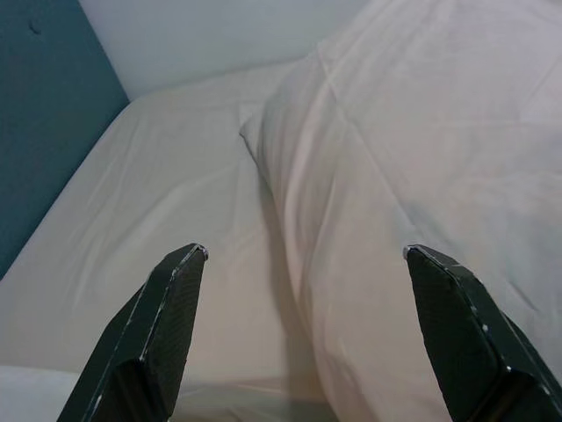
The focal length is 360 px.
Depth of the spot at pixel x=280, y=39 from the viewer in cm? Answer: 92.5 centimetres
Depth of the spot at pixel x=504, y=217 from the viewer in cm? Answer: 17.9 centimetres
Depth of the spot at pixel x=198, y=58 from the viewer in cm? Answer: 96.0 centimetres
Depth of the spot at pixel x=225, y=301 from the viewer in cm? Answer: 43.2 centimetres
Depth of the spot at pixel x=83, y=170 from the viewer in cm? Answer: 79.0 centimetres
